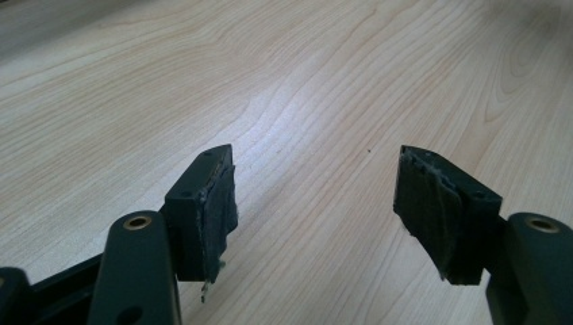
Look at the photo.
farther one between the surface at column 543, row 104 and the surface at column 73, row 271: the surface at column 543, row 104
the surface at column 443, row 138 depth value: 21.1 cm
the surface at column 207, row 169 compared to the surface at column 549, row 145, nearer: the surface at column 207, row 169
